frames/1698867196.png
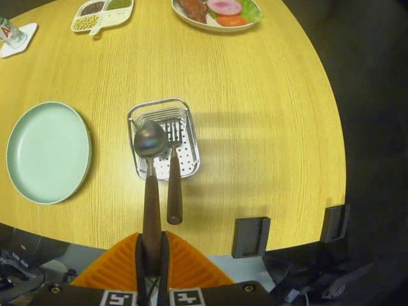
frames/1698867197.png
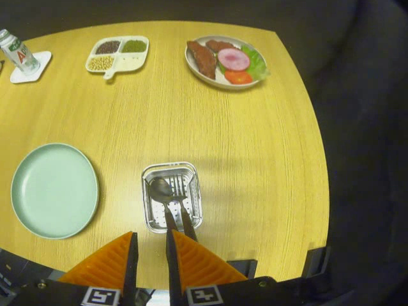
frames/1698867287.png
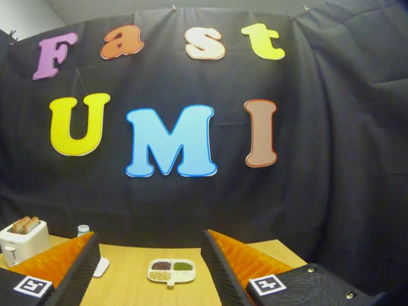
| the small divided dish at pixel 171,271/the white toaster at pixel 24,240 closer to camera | white toaster |
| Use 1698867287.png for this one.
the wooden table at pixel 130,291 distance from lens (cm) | 43.0 |
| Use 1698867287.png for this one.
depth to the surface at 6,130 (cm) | 70.4 |
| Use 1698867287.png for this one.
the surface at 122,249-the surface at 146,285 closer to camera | surface at 146,285 |
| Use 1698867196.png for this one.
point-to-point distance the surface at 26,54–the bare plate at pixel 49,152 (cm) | 34.1 |
